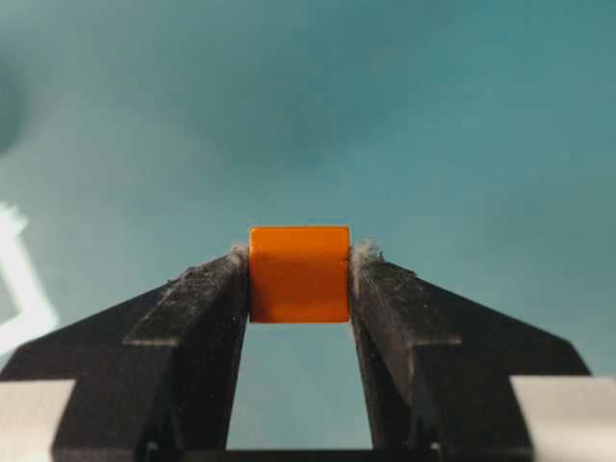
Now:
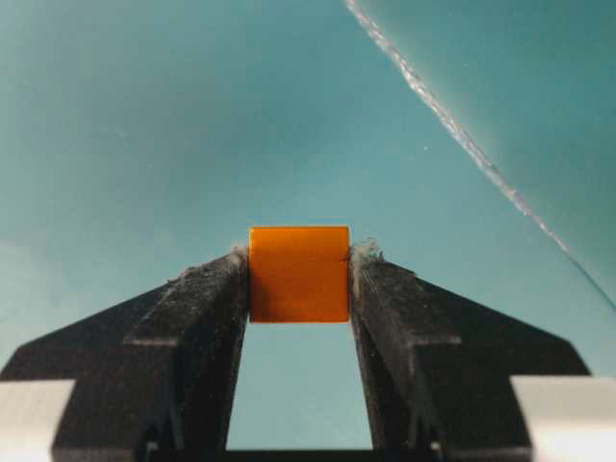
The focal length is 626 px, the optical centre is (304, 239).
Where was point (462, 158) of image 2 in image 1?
out of view
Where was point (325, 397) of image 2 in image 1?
hidden
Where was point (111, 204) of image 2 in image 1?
[307, 114]
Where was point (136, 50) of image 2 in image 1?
out of view
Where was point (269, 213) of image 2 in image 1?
[470, 150]
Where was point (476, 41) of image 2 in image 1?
out of view
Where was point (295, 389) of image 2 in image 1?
hidden
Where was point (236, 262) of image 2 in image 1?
on the gripper
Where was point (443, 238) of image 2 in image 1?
out of view
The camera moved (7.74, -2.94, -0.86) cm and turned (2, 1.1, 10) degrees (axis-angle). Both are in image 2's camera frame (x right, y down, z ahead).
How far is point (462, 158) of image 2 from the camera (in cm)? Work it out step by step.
Match in image 1: out of view, so can't triangulate
Depth by eye ≈ 28.7 cm
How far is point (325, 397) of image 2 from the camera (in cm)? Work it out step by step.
Match in image 1: hidden, so can't triangulate
Depth by eye ≈ 28.4 cm
